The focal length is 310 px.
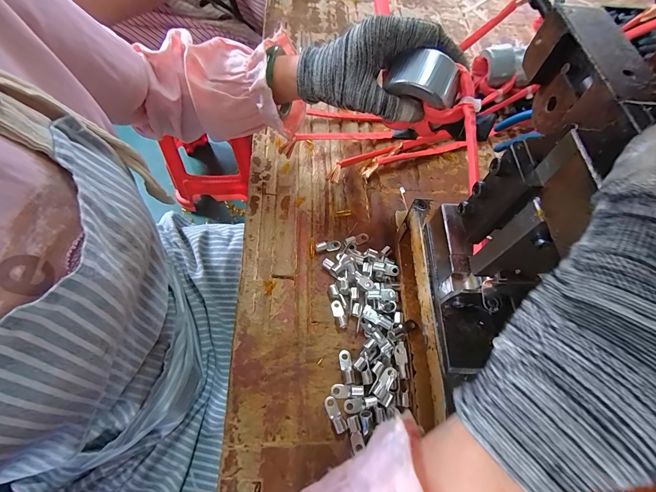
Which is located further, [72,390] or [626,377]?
[72,390]

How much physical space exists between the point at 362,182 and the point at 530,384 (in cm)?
36.6

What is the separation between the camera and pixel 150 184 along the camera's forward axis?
281 mm

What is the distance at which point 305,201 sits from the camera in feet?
1.340

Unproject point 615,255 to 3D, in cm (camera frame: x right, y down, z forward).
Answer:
(8.3, 0.3, 8.8)

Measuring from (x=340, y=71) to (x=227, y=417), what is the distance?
32.4 centimetres

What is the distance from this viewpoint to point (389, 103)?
25.8 centimetres

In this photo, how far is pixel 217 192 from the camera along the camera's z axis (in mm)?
1139

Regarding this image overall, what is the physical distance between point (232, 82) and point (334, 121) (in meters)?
0.208

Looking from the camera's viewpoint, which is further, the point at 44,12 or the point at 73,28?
the point at 73,28

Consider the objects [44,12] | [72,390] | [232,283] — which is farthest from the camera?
[232,283]

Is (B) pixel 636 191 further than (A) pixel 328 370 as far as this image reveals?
No

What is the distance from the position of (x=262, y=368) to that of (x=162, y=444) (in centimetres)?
20.6

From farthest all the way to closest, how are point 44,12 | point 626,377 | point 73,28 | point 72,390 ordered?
1. point 73,28
2. point 44,12
3. point 72,390
4. point 626,377

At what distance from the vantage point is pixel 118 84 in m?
0.272

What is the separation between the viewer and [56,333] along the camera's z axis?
16.9 cm

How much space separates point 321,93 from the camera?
0.919 feet

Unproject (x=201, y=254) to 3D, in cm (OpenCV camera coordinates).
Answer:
(-18.9, 1.3, 46.0)

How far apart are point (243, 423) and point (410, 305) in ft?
0.659

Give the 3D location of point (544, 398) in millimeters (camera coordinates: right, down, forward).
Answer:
(61, 43, 87)

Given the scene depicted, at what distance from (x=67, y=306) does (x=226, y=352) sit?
0.285 m

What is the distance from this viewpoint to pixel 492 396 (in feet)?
0.319

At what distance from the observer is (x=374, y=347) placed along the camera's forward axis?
317 millimetres
